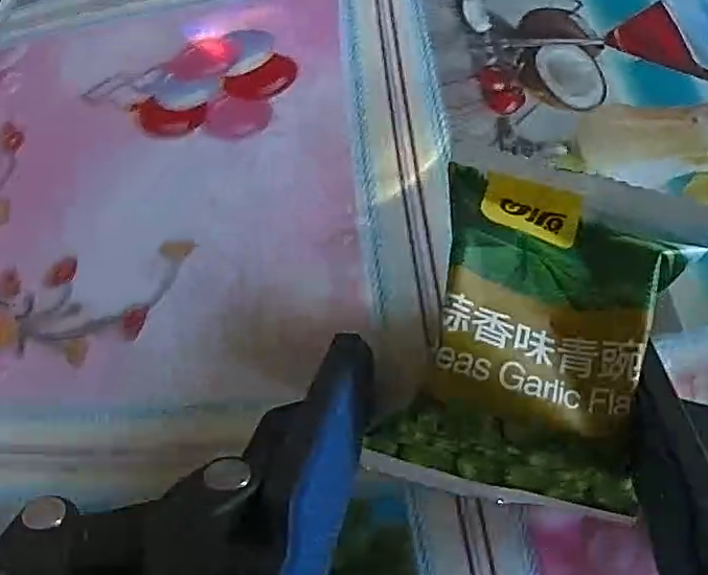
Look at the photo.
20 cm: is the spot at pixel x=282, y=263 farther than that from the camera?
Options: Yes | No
No
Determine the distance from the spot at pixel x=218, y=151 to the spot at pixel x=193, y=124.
1.3 cm
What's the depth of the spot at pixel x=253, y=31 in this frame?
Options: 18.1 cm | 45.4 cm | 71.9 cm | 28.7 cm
18.1 cm
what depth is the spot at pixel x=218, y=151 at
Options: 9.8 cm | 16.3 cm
16.3 cm
